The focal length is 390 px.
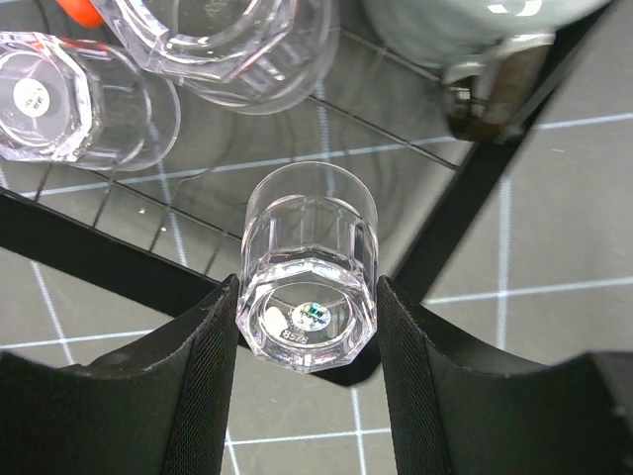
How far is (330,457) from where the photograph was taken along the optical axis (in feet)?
1.028

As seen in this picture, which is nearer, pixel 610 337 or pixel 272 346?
pixel 272 346

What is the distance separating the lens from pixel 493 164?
18.1 centimetres

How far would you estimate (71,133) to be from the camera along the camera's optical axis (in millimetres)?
148

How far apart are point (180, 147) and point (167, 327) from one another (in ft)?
0.547

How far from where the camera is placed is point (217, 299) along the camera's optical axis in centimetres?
11.9

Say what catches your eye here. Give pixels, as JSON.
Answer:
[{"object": "clear faceted glass tumbler", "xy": [309, 267]}]

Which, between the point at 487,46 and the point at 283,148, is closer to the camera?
the point at 487,46

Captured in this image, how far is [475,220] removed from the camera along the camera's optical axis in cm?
17.7

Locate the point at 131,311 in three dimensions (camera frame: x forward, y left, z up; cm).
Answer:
(27.4, 13.2, -5.1)

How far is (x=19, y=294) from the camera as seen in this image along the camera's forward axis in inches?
10.71

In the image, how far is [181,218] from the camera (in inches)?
9.90

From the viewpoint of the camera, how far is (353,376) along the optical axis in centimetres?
20.8

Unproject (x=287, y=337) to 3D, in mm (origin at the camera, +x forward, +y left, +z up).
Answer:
(136, 11, -34)

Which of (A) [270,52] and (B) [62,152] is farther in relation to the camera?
(B) [62,152]

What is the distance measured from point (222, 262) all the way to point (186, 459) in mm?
185

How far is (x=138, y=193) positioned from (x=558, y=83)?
9.21 inches

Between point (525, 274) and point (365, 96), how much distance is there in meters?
0.158
